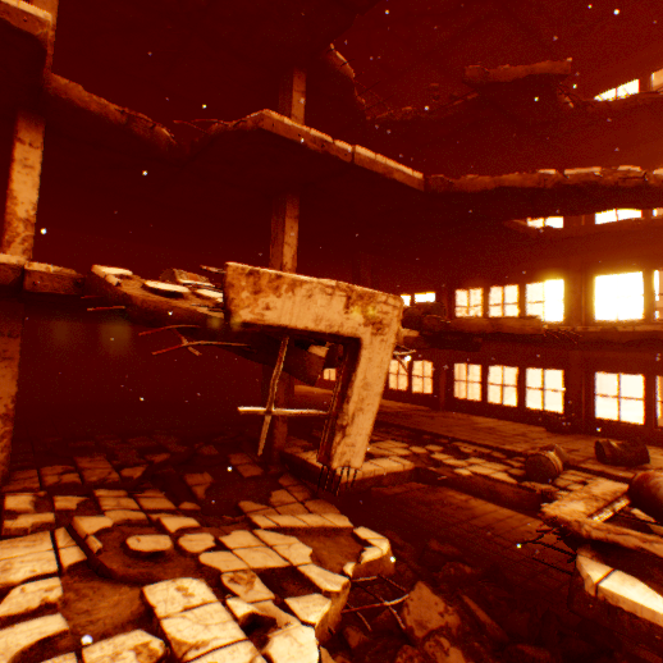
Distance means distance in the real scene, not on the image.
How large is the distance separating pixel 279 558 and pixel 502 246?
1136cm

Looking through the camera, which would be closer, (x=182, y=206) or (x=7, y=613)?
(x=7, y=613)

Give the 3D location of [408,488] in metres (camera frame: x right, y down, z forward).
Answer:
(2.94, 6.05, 16.40)

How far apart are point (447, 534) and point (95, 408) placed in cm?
1120

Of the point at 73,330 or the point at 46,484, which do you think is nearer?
the point at 46,484

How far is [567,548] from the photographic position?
12.2 meters

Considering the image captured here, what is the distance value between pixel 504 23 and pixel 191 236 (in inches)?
438

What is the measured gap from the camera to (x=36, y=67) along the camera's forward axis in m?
5.05

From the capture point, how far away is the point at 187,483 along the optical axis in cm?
745

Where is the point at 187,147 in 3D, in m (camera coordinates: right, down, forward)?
(-2.77, -3.53, 7.53)

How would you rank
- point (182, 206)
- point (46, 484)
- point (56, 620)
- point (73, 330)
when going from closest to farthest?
point (56, 620)
point (46, 484)
point (182, 206)
point (73, 330)

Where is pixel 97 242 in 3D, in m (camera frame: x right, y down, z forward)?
(-8.03, -3.07, 13.41)

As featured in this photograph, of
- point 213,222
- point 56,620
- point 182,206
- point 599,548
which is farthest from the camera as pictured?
point 213,222

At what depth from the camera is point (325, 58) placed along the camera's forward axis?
9.08m

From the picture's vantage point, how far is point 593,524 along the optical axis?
498cm

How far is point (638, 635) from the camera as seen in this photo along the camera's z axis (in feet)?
13.6

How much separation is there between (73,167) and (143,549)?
296 inches

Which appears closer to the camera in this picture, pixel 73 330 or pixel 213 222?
pixel 213 222

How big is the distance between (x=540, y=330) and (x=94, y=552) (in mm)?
7572

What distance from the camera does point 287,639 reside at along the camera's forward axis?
3.27 m

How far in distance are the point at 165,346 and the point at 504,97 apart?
516 inches

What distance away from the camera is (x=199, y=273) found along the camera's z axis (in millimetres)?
15708

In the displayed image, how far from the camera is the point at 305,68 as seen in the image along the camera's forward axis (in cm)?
944
